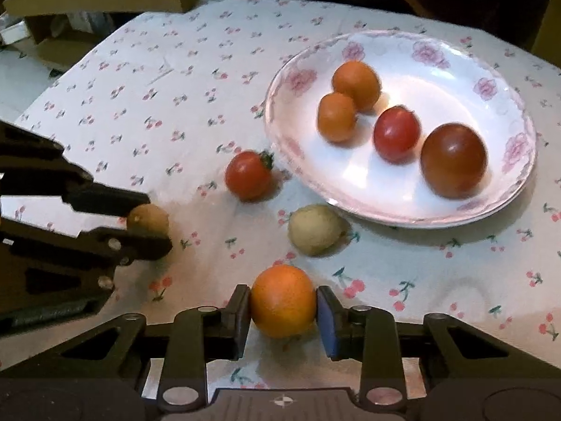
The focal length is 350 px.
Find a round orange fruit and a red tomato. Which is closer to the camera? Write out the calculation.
Round orange fruit: at (283, 297), depth ≈ 13.1 cm
Red tomato: at (398, 128), depth ≈ 19.8 cm
Compare the depths: 13.1 < 19.8
Closer: round orange fruit
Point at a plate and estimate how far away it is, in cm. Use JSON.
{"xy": [437, 79], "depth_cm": 24.4}
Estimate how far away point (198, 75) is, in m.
0.297
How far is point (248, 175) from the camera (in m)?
0.204
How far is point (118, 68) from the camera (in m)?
0.322
